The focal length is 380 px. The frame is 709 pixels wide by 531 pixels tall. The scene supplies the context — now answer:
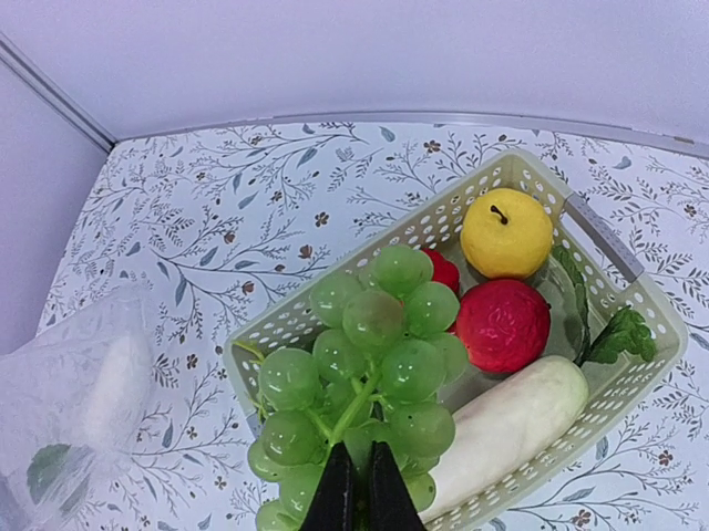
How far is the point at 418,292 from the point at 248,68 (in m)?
0.428

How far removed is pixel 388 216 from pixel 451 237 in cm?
7.7

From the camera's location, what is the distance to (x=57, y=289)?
51.2 centimetres

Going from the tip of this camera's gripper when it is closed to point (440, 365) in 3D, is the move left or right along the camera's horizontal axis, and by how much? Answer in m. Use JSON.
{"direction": "right", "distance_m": 0.023}

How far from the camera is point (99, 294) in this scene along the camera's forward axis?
1.536 feet

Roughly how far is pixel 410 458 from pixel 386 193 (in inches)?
12.82

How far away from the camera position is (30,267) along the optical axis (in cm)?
51.8

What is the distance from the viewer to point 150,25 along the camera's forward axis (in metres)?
0.365

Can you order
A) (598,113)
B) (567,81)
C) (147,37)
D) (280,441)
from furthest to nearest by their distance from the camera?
(147,37) > (598,113) > (567,81) > (280,441)

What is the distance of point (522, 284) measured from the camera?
0.843ft

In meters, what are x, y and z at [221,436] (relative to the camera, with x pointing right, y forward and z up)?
(-0.137, 0.339, -0.175)

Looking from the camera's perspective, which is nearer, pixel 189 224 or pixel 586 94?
pixel 586 94

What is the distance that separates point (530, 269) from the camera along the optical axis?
268 millimetres

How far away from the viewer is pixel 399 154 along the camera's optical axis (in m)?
0.409

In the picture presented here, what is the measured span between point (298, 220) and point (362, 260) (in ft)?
0.481

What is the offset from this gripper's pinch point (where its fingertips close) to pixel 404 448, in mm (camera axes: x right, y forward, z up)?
(12, 0, 2)

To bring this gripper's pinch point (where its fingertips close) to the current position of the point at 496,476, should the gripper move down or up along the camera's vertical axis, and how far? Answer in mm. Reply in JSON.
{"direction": "down", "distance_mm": 91}

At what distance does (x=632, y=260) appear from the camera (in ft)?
0.716

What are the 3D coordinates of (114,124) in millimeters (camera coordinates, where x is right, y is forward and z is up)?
(-464, 591, 268)

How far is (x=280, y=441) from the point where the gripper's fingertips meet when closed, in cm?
2.3

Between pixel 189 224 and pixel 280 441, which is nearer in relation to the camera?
pixel 280 441

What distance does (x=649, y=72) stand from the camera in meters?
0.275

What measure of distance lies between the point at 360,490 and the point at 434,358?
0.139 feet

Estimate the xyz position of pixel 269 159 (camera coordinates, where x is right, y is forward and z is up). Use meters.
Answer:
(-0.110, 0.461, 0.132)

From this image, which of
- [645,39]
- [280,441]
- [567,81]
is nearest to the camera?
[280,441]

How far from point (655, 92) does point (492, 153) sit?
211 mm

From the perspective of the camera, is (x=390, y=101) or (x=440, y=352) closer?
(x=440, y=352)
